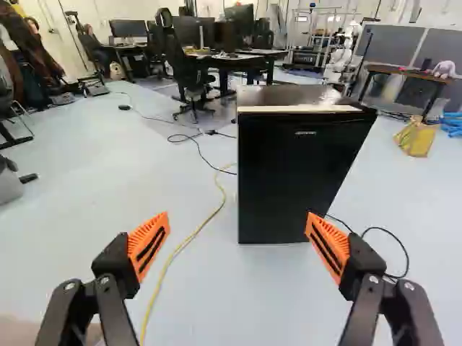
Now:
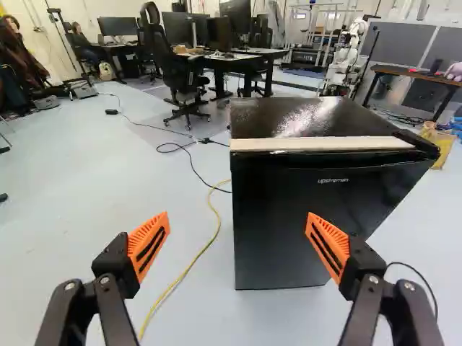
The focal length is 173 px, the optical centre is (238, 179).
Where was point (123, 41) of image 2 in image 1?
[133, 42]
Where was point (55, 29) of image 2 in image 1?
[68, 30]
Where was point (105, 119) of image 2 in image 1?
[118, 113]
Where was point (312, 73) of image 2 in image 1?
[312, 74]
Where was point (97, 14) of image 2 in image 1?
[109, 17]
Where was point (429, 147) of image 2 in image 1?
[370, 110]
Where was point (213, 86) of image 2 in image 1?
[217, 85]
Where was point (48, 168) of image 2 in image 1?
[71, 154]
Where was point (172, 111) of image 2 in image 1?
[180, 107]
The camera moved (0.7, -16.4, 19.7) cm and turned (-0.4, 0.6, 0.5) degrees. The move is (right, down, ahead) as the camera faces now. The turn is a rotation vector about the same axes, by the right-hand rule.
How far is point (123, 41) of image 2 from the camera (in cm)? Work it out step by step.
In image 1: (133, 42)
Lens distortion: small
Corrected for the turn = (133, 42) rotated by (0.4, -0.6, -0.5) degrees = (129, 40)
Disparity in x = 129 - 123 = 6 px, too small to triangulate
Estimated depth: about 411.4 cm
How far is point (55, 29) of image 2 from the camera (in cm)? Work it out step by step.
In image 1: (68, 30)
Lens distortion: too large to triangulate
Estimated depth: about 407.9 cm
